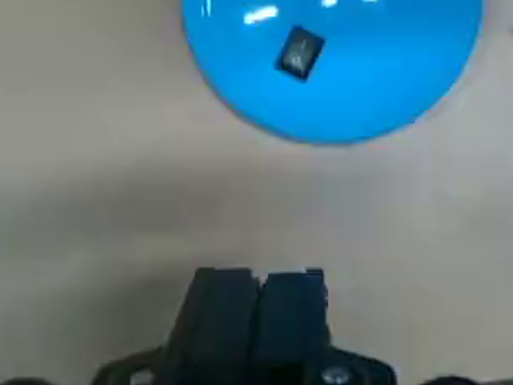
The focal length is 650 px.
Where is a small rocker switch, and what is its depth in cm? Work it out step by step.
Pixel: (298, 52)
Edges: (289, 74), (310, 32)
Apparent size = √((310 - 289)² + (74 - 32)²) = 47 px
Real size ≈ 1.9 cm
Distance = focal length · real size / apparent size = 650 · 1.9 / 47 = 26.3 cm
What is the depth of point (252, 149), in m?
0.30
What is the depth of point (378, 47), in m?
0.29
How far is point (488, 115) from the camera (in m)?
0.30
